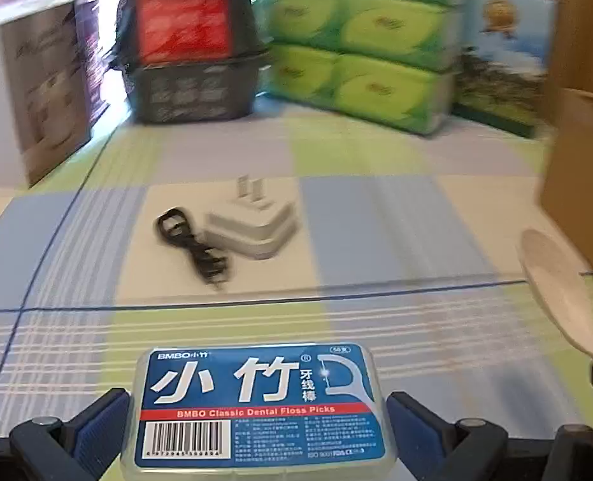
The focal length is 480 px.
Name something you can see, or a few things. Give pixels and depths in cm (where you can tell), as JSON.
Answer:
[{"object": "white plug adapter", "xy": [253, 221], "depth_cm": 35.4}, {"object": "floss pick box", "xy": [260, 419], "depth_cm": 13.3}, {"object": "checked tablecloth", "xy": [332, 183], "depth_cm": 46.4}, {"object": "coiled black cable", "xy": [192, 247]}]

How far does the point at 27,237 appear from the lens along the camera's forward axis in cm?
37.4

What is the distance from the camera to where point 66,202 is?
42.2cm

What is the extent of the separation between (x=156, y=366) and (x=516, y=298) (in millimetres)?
288

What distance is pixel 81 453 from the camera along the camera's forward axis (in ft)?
0.32

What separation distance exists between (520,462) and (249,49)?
1.818 ft

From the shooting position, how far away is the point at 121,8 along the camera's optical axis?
492 mm

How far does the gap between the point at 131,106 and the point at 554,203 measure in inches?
19.89

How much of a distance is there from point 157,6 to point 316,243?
342mm

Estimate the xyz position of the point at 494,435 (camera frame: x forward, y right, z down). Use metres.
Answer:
(0.091, 0.044, 0.041)

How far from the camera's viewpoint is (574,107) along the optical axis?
375 millimetres

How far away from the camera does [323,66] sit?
600 mm

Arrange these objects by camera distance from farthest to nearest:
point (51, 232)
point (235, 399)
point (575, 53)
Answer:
point (575, 53)
point (51, 232)
point (235, 399)

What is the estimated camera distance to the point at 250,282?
0.34 meters

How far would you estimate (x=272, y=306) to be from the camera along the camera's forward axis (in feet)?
1.05

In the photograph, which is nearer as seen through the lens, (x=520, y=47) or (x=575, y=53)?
(x=520, y=47)

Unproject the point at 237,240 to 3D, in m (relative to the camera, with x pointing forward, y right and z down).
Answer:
(0.356, -0.044, 0.000)
